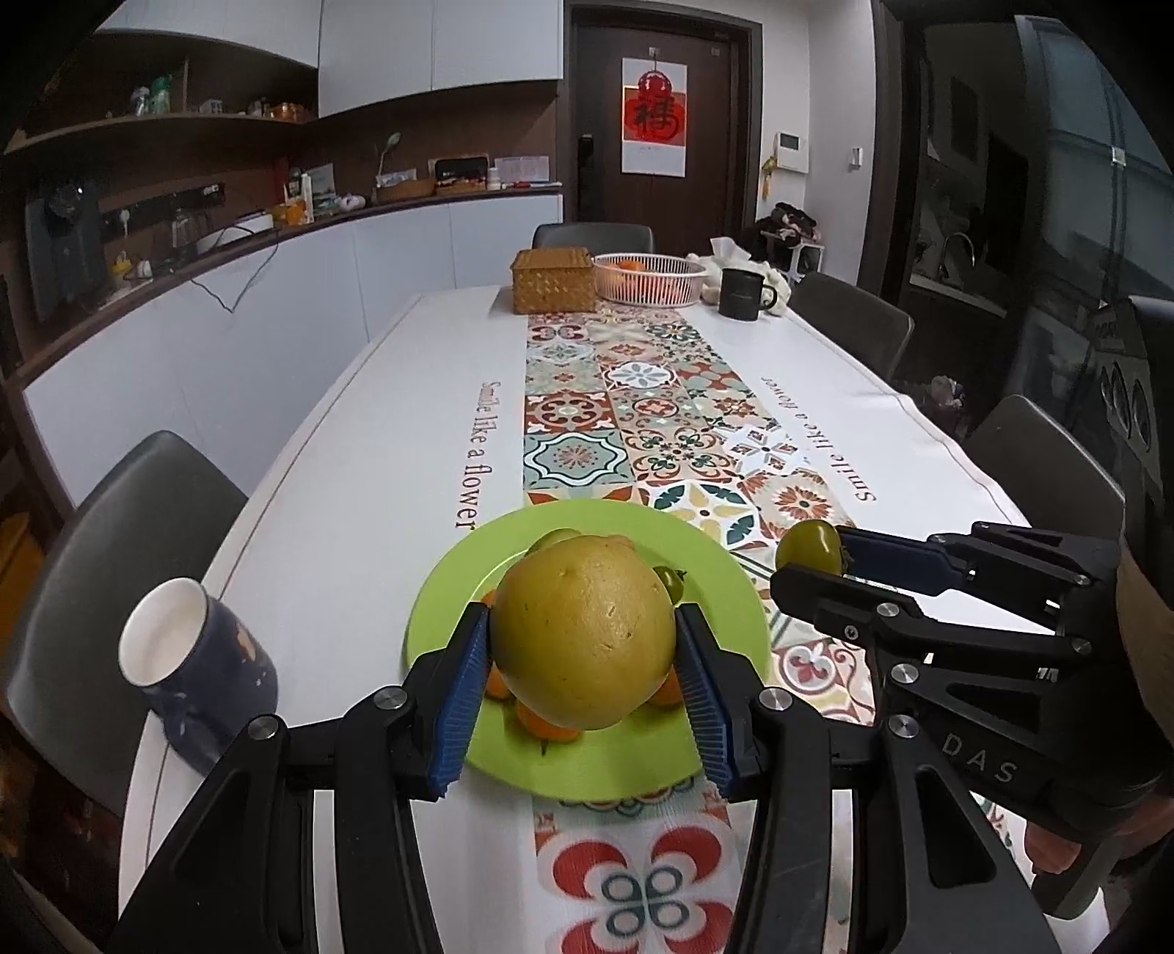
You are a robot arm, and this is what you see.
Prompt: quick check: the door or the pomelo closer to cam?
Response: pomelo

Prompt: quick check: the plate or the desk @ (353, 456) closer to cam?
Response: plate

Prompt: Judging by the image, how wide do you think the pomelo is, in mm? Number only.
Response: 45

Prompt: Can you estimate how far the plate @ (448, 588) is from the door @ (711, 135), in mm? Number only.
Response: 2498

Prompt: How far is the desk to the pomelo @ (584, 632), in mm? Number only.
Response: 430

